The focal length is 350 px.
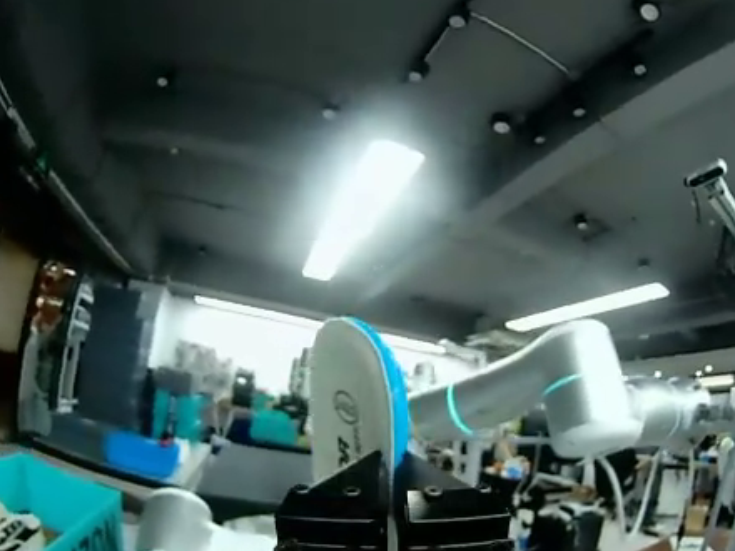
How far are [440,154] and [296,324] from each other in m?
3.70

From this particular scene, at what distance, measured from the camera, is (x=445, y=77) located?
209.0 cm

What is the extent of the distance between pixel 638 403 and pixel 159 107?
11.666ft

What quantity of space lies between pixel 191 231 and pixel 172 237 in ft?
1.83

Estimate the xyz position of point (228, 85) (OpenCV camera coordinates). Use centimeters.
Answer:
(-112.6, -156.0, 238.9)

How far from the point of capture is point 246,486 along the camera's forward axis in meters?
1.21

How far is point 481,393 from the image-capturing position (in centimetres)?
47.9

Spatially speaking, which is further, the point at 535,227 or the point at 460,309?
the point at 460,309

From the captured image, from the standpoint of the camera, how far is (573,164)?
1958 mm

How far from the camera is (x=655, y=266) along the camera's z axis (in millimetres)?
3122

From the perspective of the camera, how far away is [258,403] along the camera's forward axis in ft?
13.76

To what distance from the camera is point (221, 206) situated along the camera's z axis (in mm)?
3885

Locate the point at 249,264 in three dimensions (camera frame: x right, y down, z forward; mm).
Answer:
(-1823, -208, 5282)

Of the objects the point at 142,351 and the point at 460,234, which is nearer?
the point at 142,351

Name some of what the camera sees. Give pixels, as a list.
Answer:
- insole [343, 408]

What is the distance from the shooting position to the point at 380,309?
17.677ft

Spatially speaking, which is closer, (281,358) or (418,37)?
(418,37)

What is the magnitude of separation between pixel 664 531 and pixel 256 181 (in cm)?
557.8
